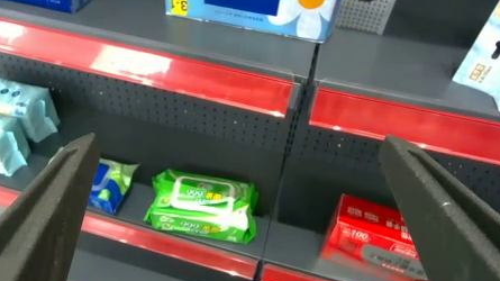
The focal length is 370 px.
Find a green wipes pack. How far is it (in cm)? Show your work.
Position in the image: (200, 204)
Edges: (154, 197), (252, 214)
Apparent size = √((252 − 154)² + (214 − 197)²) = 99 px
Actual size ≈ 17.6 cm
Distance from the camera = focal length × actual size ÷ apparent size = 370 × 17.6 ÷ 99 = 65.8 cm
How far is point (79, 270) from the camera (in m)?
0.99
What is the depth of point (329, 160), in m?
0.69
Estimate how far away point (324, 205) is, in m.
0.70
